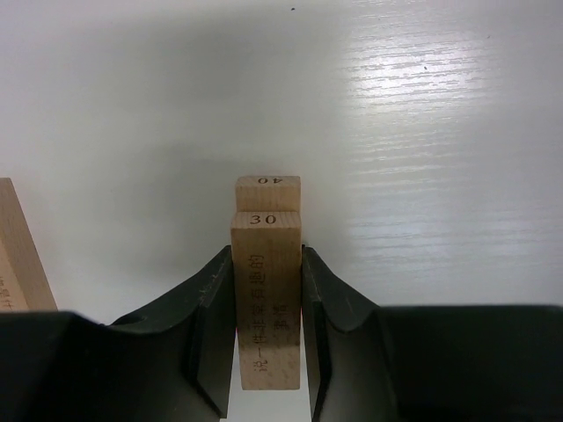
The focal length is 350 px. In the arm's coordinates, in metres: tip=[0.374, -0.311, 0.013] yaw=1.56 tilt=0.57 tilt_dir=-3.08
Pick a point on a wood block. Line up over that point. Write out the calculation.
Wood block: pixel (265, 237)
Going straight down, the gripper lands at: (269, 254)
Error right in the image ≈ 0.001 m
Error up in the image ≈ 0.018 m
Image right, in the arm's axes = (cos(yaw), sin(yaw)) = (cos(1.56), sin(1.56)) = (0.011, 1.000)
Image up, in the arm's axes = (-sin(yaw), cos(yaw)) = (-1.000, 0.011)
Move = error right × image right + error up × image up = 0.001 × (0.011, 1.000) + 0.018 × (-1.000, 0.011) = (-0.018, 0.001) m
New position = tip + move = (0.374, -0.311) + (-0.018, 0.001) = (0.356, -0.310) m
Length of the move = √((-0.018)² + 0.001²) = 0.018 m
Lined up already (within 0.02 m)? 0.018 < 0.02, so yes
